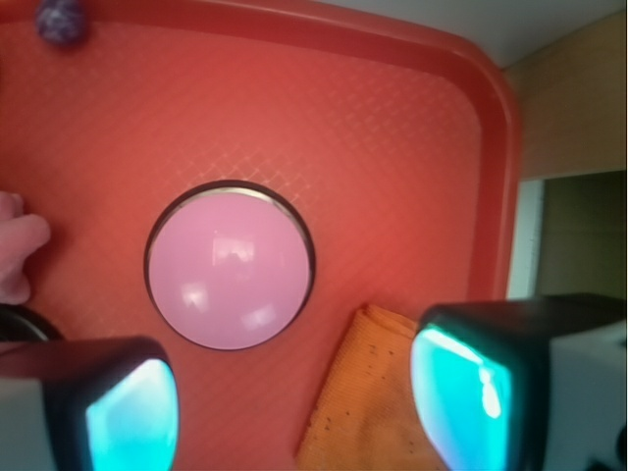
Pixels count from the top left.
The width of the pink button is 7.7 centimetres.
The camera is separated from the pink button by 14.7 centimetres.
